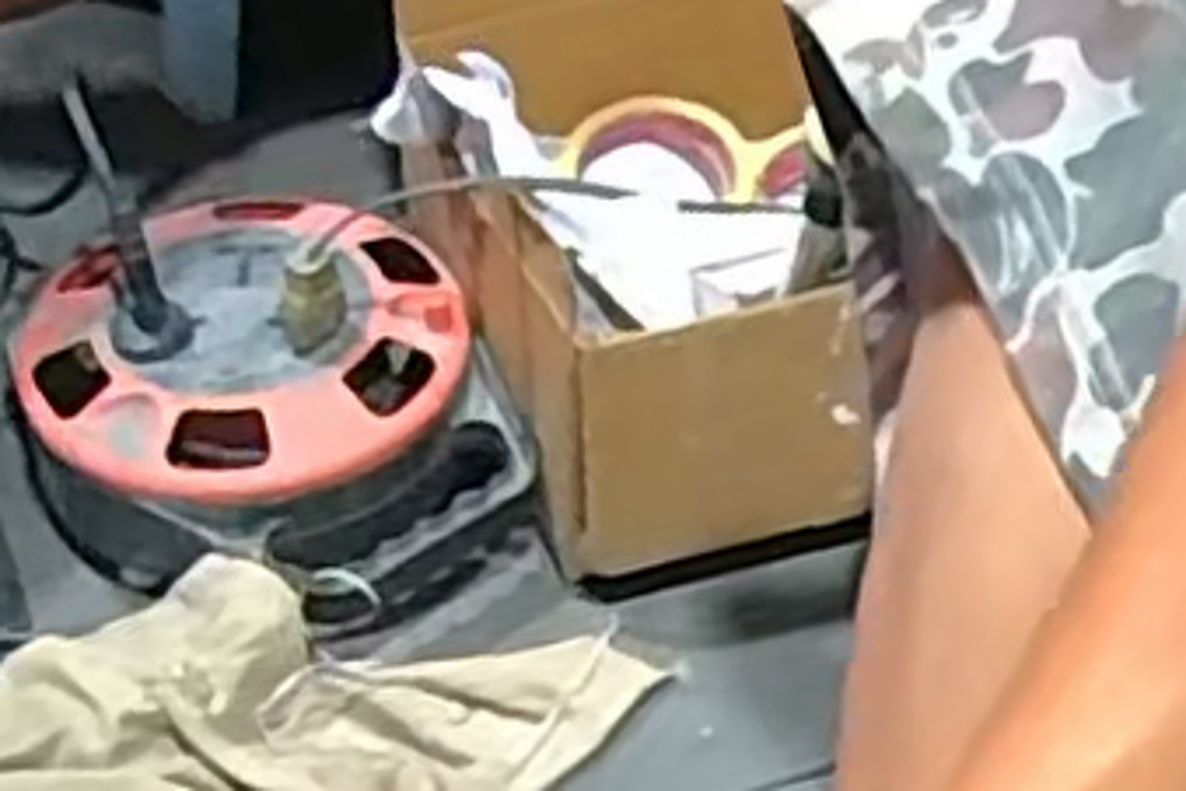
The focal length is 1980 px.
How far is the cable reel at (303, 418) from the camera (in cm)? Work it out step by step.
Edge pixels: (17, 428), (509, 431)
Actual size ≈ 22.6 cm
Size in the image = sqrt((509 - 17)^2 + (431 - 428)^2) = 492 px
Depth = focal length * actual size / size in the image = 1980 * 22.6 / 492 = 91.0 cm
